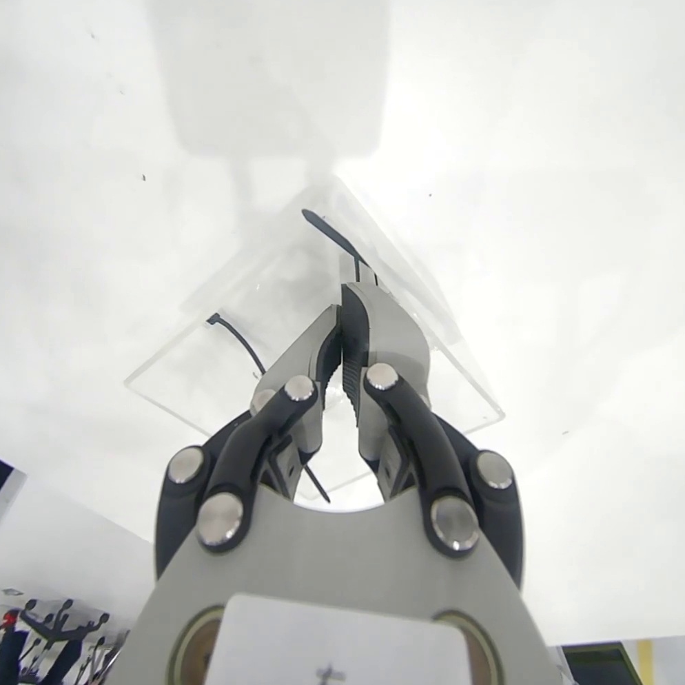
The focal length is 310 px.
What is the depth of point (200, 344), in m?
0.147
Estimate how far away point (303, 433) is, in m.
0.086
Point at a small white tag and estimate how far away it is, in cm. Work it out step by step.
Position in the image: (272, 643)
Edge pixels: (216, 641), (465, 641)
Apparent size = 465 - 216 = 249 px
Physical size ≈ 3.5 cm
Distance from the camera = focal length × physical size / apparent size = 310 × 3.5 / 249 = 4.4 cm
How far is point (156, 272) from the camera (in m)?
0.128
